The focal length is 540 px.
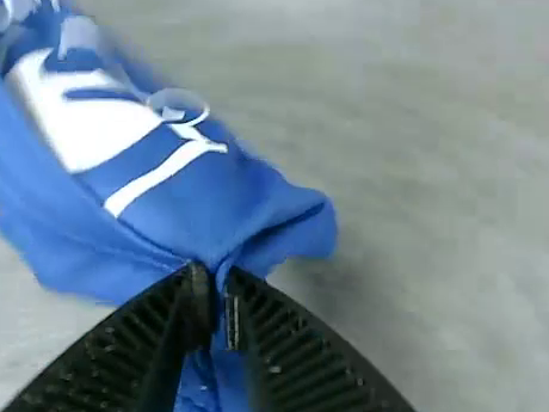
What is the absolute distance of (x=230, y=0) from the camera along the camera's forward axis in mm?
307

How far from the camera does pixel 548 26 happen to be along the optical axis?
1.068 feet

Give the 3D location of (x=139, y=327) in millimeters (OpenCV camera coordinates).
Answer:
(-26, 23, 104)

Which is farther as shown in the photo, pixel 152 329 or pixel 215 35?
pixel 215 35

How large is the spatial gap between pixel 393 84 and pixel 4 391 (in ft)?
0.882

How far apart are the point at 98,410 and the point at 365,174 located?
24.0cm

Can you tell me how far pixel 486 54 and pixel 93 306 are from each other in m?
0.261

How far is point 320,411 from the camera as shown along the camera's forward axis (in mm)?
85

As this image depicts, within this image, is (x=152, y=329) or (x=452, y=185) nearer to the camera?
(x=152, y=329)

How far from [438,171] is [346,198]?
0.054 m

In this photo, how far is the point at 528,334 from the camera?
309 mm

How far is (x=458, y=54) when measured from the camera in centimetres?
31.7

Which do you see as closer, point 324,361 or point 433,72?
point 324,361

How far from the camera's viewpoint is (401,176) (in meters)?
0.308

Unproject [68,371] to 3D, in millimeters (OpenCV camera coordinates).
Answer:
(-35, 28, 90)

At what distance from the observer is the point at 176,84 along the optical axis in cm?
30.1

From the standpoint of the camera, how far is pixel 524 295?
0.310m

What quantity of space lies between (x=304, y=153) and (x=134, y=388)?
226mm

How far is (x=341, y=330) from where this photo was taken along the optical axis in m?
0.300

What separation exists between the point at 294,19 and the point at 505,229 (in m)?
0.166

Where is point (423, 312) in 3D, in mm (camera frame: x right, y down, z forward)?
(80, 58, 304)
